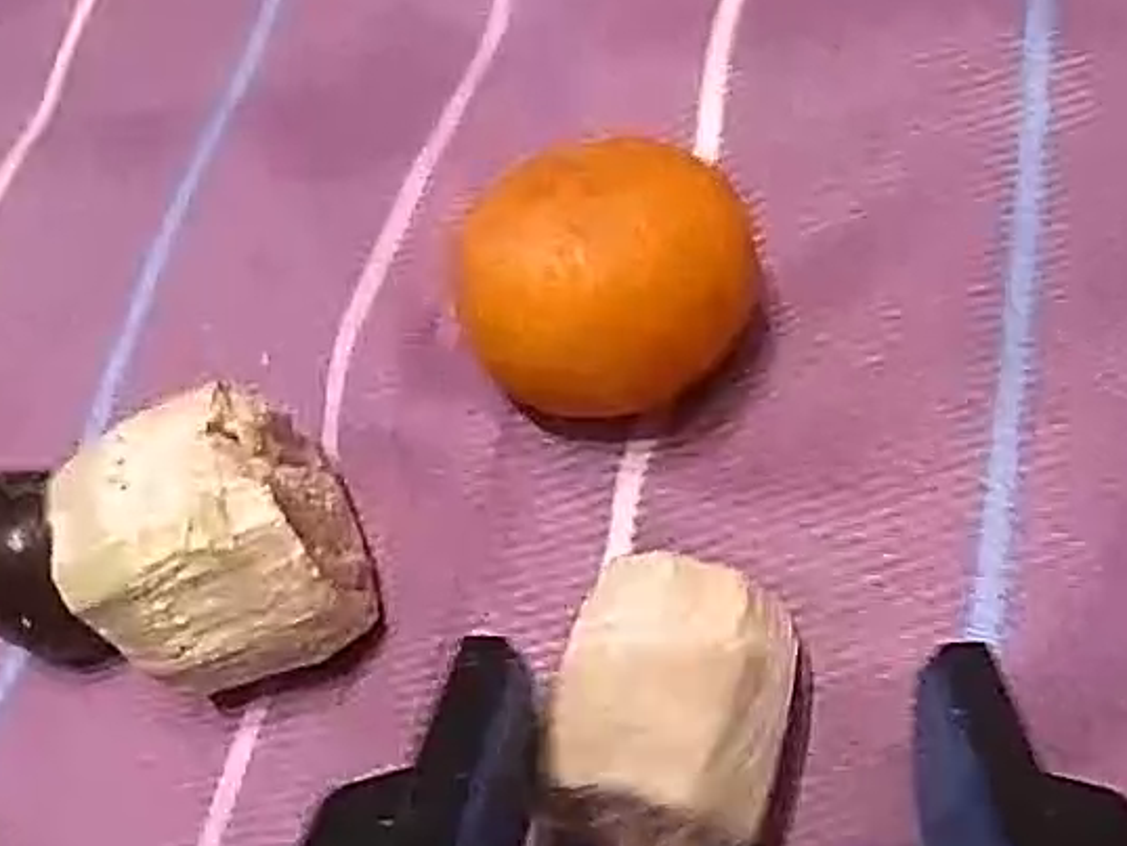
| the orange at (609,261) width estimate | 3.4 cm. |
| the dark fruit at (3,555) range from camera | 14.2 cm. |
